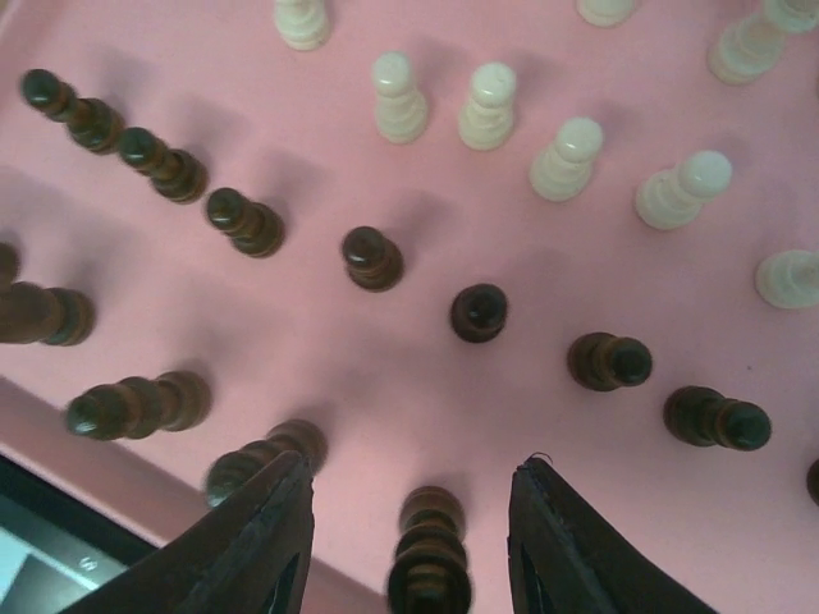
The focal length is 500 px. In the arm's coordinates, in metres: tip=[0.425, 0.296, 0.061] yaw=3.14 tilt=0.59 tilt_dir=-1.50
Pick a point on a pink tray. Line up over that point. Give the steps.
Pink tray: pixel (416, 406)
Spot straight below the gripper: (424, 450)
Gap right in the picture ≈ -0.003 m
Gap up in the picture ≈ 0.012 m
Picture right, in the arm's axes = (cos(yaw), sin(yaw)) = (cos(3.14), sin(3.14)) = (-1.000, 0.002)
Picture up, in the arm's axes = (-sin(yaw), cos(yaw)) = (-0.002, -1.000)
Move = gap right × picture right + gap up × picture up = -0.003 × (-1.000, 0.002) + 0.012 × (-0.002, -1.000) = (0.003, -0.012) m
New position = tip + move = (0.425, 0.296) + (0.003, -0.012) = (0.428, 0.284) m
Distance to move = √(0.003² + (-0.012)²) = 0.012 m
Lined up before moving (within 0.02 m)? 0.012 < 0.02, so yes
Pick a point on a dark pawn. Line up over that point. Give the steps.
Dark pawn: pixel (704, 418)
Spot straight below the gripper: (424, 450)
Gap right in the picture ≈ 0.068 m
Gap up in the picture ≈ 0.010 m
Picture right, in the arm's axes = (cos(yaw), sin(yaw)) = (cos(3.14), sin(3.14)) = (-1.000, 0.002)
Picture up, in the arm's axes = (-sin(yaw), cos(yaw)) = (-0.002, -1.000)
Move = gap right × picture right + gap up × picture up = 0.068 × (-1.000, 0.002) + 0.010 × (-0.002, -1.000) = (-0.068, -0.010) m
New position = tip + move = (0.425, 0.296) + (-0.068, -0.010) = (0.357, 0.286) m
Distance to move = √((-0.068)² + (-0.010)²) = 0.069 m
Lined up before moving (within 0.02 m)? 0.069 ≥ 0.02, so no
